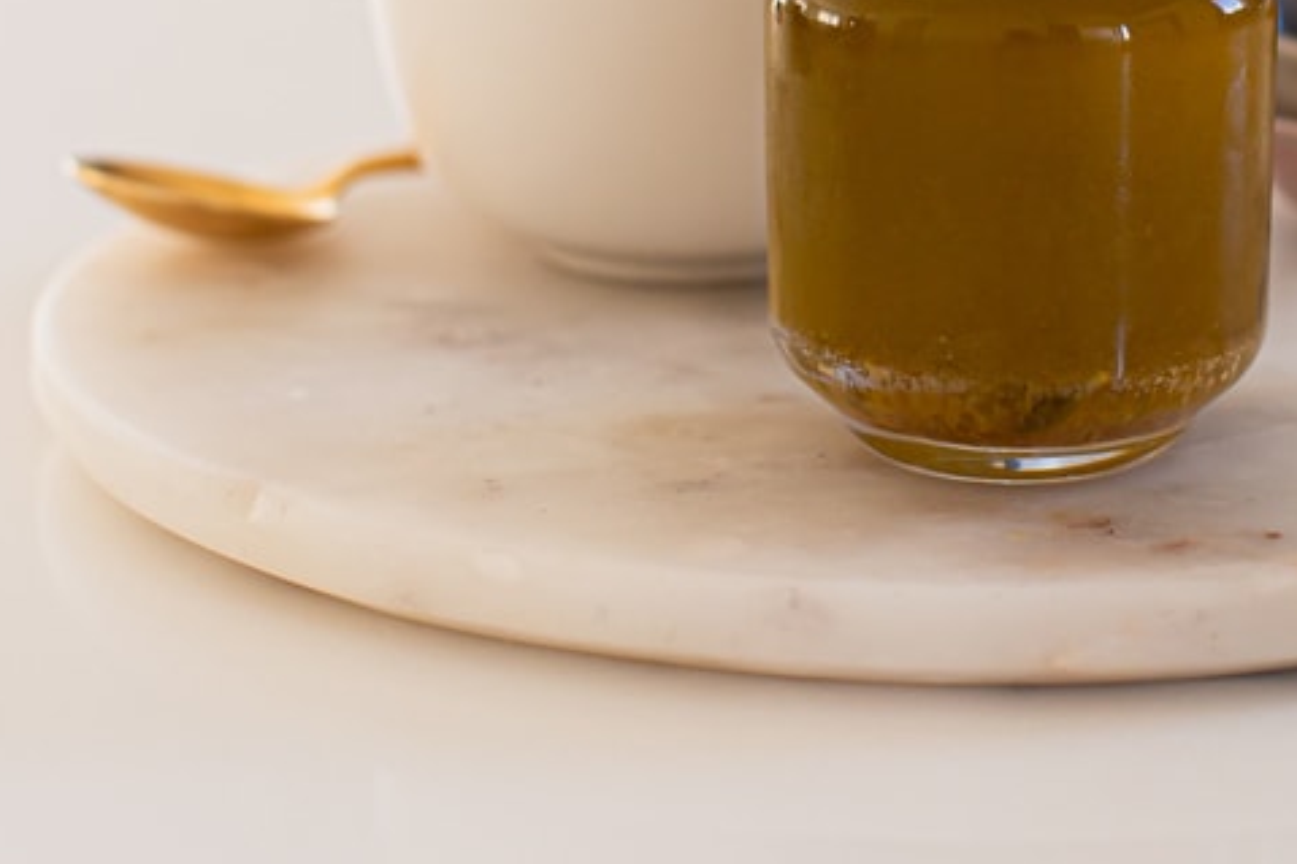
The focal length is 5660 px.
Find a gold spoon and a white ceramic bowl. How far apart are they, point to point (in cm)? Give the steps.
Gold spoon: pixel (231, 196), depth: about 84.5 cm
White ceramic bowl: pixel (597, 25), depth: about 81.0 cm
Difference in the image plane: about 6.3 cm
Depth difference = 84.5 - 81.0 = 3.5 cm
Total distance = sqrt(difference in the image plane^2 + depth difference^2) = sqrt(6.3^2 + 3.5^2) = 7.2 cm
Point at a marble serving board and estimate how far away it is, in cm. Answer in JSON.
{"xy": [892, 572], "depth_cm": 72.2}
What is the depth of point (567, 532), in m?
0.732
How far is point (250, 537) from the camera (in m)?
0.744
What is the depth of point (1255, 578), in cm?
72.2
